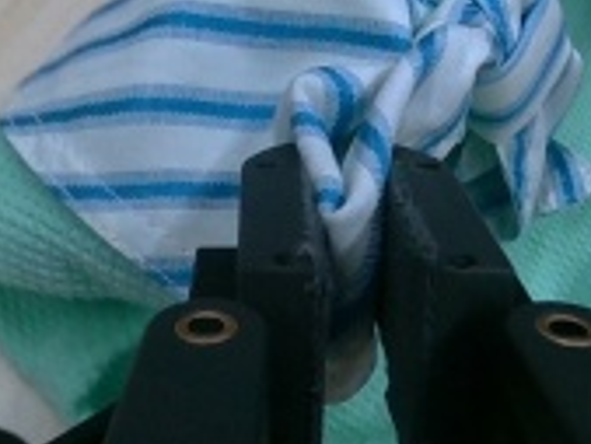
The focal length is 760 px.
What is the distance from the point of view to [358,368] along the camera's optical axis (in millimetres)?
98

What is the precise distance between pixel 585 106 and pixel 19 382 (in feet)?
0.480

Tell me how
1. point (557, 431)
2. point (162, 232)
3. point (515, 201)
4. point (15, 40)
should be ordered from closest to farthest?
point (557, 431) < point (162, 232) < point (515, 201) < point (15, 40)

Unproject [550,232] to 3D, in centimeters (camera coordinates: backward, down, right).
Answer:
(-17.5, 0.2, 5.8)

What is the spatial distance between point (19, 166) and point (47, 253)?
14 millimetres

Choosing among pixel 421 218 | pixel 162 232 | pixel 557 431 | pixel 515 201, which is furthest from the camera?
pixel 515 201

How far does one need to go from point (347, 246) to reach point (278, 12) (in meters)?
0.039

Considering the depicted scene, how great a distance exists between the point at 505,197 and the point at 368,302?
5.7cm

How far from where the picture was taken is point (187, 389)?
6.4 cm

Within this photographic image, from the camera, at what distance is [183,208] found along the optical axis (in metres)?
0.109

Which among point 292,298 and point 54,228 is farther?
point 54,228

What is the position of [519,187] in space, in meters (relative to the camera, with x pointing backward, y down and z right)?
(-0.136, -0.006, 0.040)

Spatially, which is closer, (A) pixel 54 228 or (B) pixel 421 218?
(B) pixel 421 218

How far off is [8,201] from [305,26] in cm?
5.4

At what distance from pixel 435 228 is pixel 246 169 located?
0.026m

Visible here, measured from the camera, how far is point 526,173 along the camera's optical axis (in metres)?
0.134

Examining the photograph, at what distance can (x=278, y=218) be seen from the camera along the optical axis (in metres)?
0.085

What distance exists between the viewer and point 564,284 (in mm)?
171

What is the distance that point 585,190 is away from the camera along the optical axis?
163mm

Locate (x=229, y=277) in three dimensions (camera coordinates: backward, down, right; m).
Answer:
(-0.085, 0.006, -0.007)

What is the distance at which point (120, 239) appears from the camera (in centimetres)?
11.0

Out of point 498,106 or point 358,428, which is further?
point 358,428

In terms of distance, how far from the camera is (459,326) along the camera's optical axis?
76 mm
